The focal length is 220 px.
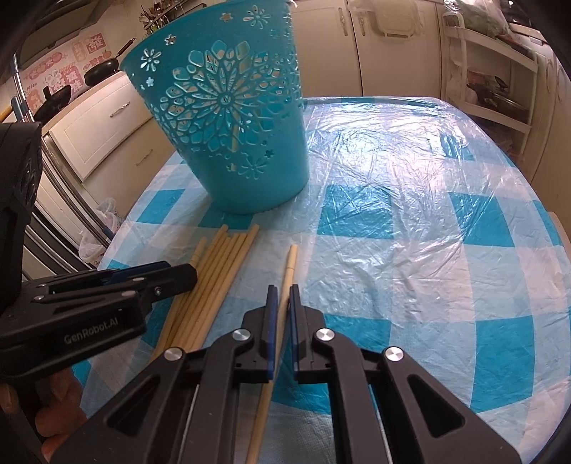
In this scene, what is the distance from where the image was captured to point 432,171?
0.167m

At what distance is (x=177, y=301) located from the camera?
0.140 metres

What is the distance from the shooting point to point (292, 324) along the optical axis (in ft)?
0.289

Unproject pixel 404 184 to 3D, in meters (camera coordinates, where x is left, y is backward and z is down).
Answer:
(-0.103, -0.166, -0.047)

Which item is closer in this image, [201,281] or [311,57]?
[201,281]

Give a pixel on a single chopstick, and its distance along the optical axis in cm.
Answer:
(291,261), 14.4 cm

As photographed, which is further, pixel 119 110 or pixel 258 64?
pixel 119 110

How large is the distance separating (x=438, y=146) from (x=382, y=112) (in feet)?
0.352

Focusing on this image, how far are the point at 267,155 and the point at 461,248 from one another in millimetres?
153

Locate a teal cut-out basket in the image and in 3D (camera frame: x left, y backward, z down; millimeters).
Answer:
[242,143], at (28, -131, -62)

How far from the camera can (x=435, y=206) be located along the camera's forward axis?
5.66 inches

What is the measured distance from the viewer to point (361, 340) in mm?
104

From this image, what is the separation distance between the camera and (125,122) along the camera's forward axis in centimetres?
79.6

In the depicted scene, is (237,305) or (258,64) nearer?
(258,64)

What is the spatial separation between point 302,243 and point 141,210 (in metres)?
0.224

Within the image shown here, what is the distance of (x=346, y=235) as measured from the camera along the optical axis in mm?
150

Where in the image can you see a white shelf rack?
[499,89]

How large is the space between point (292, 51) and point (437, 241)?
0.535ft

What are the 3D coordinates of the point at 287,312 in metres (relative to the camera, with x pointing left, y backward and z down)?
(-0.001, -0.122, 0.042)

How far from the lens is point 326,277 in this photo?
0.134 m
